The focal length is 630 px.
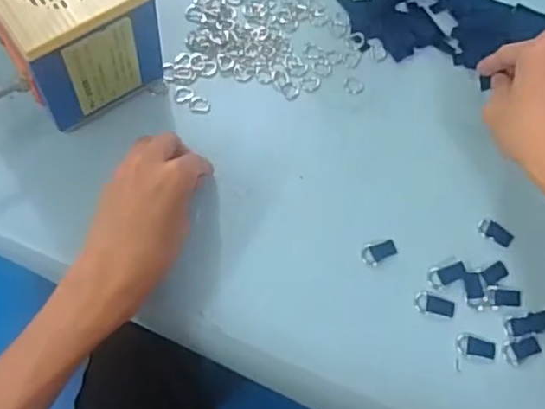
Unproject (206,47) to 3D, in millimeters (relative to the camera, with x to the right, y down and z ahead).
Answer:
(-65, -153, 603)

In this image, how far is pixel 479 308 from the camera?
0.53m

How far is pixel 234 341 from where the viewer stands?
20.04 inches

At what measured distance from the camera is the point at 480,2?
0.65 m

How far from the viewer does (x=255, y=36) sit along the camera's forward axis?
613 millimetres

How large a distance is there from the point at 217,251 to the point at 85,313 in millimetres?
138

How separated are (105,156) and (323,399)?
284 millimetres

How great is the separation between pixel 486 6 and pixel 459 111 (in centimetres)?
12.9

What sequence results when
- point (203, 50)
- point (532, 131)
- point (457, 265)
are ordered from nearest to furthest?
point (532, 131) → point (457, 265) → point (203, 50)

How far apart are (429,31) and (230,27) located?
19.5 centimetres

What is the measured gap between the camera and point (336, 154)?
1.887 feet

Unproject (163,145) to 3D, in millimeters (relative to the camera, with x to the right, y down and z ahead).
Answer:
(-86, -47, 488)

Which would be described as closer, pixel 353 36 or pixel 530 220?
pixel 530 220

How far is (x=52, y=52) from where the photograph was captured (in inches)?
17.95

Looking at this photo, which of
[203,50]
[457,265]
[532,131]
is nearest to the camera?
[532,131]

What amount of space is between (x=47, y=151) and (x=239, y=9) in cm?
23.6

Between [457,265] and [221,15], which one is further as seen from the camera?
[221,15]

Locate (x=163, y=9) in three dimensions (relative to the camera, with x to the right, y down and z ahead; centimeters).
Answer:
(-10.9, -19.5, 61.7)

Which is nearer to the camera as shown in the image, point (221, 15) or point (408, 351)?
point (408, 351)

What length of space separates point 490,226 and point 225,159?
0.776 ft

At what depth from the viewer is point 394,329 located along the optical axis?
523 mm

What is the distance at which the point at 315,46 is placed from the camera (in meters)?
0.61

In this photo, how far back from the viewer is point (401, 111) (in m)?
0.59
